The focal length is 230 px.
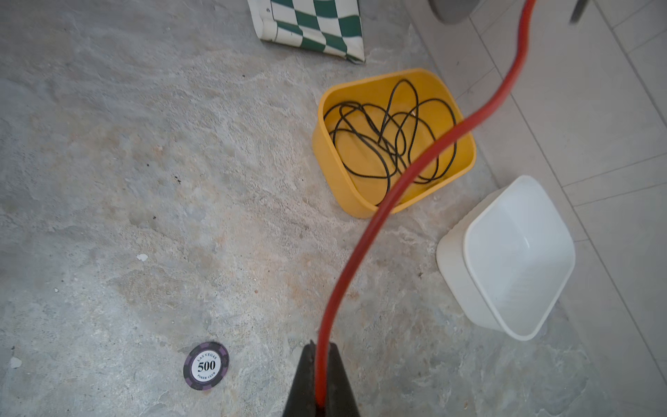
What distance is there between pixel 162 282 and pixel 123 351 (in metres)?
0.062

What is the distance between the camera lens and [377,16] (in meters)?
0.452

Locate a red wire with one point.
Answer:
(365, 238)

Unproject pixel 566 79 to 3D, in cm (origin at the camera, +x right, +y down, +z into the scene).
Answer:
(38.5, -21.5, 36.9)

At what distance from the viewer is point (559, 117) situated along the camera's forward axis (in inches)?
15.30

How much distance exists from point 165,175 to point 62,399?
20.2cm

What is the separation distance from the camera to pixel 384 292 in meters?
0.321

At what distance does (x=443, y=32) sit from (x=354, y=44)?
0.243 meters

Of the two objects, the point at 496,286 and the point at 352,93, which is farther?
the point at 496,286

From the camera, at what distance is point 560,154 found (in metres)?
0.403

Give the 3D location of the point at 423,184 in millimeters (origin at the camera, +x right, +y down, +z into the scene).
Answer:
(166, -61, 380)

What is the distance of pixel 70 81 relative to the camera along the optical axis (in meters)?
0.247

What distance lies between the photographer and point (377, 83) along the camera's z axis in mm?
319

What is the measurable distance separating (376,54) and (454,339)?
46.6cm

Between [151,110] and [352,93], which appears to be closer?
[151,110]

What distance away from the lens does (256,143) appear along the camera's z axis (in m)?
0.304

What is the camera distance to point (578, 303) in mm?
456

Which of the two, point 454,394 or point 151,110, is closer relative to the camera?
point 151,110
